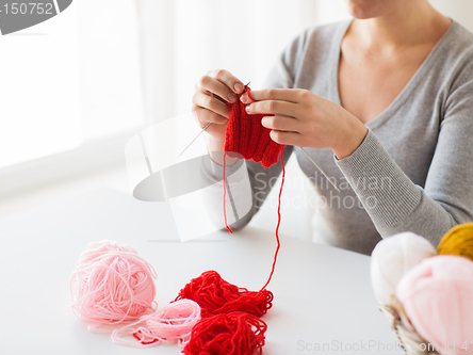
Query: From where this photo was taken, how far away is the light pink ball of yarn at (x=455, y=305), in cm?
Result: 77.9 cm
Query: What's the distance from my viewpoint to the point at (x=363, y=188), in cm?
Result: 118.9 cm
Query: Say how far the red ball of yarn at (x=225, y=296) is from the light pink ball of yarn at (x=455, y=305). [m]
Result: 0.456 m
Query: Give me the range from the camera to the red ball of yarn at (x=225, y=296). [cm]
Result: 114.6 cm
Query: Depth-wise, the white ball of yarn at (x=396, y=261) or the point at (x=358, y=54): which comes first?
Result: The white ball of yarn at (x=396, y=261)
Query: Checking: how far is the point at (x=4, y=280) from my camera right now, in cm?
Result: 123.0 cm
